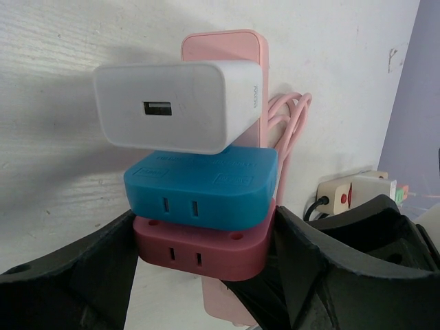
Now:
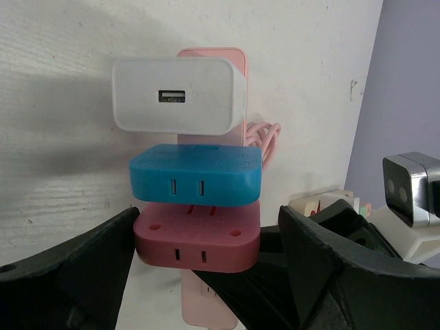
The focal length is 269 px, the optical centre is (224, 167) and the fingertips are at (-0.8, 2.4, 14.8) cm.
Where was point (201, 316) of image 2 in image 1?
[223, 310]
